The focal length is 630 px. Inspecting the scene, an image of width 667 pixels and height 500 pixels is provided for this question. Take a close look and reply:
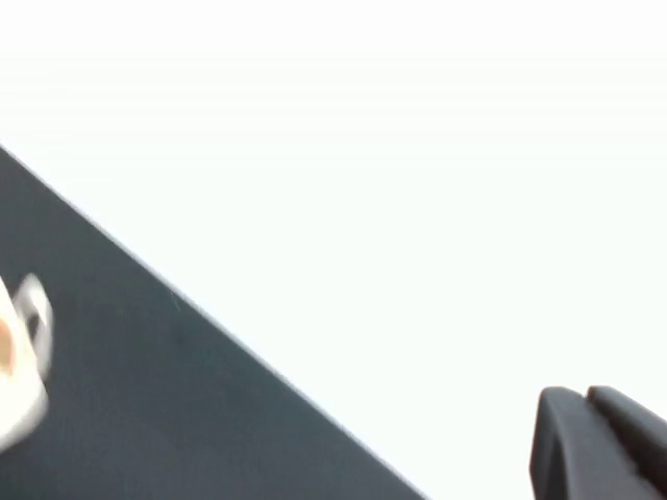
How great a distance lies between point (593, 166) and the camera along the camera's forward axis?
564 mm

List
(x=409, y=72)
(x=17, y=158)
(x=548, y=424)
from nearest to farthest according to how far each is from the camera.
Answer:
(x=548, y=424) → (x=409, y=72) → (x=17, y=158)

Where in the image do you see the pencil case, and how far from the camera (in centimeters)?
(19, 365), 51.0 centimeters

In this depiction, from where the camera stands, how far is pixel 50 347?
556mm

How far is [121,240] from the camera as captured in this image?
640 mm

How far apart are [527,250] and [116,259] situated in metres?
0.40

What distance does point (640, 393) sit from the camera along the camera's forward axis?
62.9 centimetres

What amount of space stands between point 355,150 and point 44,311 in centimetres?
31.8

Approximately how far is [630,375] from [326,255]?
32.0 centimetres

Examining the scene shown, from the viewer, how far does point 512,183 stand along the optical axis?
0.58 meters

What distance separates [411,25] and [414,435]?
422 millimetres

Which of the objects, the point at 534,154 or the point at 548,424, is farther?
the point at 534,154

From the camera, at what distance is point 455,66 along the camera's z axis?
1.824 ft

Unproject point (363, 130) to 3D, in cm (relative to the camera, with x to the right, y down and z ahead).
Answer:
(2.9, -12.4, 58.9)

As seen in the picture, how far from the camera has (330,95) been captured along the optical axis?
0.58m

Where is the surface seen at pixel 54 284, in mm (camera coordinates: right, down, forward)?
(-254, 20, 584)

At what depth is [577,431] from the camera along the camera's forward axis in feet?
0.32

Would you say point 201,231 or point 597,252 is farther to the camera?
point 201,231
